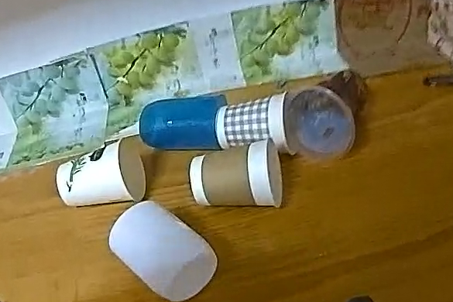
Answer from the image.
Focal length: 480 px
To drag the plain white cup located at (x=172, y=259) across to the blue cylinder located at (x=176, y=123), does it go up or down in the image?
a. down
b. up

b.

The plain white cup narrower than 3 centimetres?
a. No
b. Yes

a.

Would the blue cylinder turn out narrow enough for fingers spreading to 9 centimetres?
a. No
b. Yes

b.

